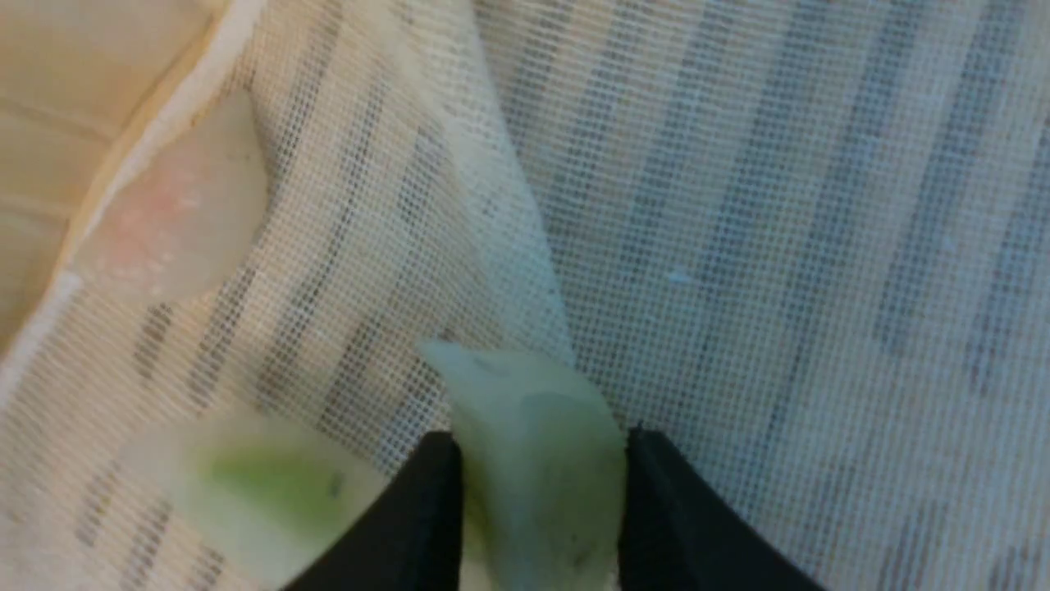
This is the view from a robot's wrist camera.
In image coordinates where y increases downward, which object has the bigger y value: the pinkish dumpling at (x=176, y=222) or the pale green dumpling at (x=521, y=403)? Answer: the pale green dumpling
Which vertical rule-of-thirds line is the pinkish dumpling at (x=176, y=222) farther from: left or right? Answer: right
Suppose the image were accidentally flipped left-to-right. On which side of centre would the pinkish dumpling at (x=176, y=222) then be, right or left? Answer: right
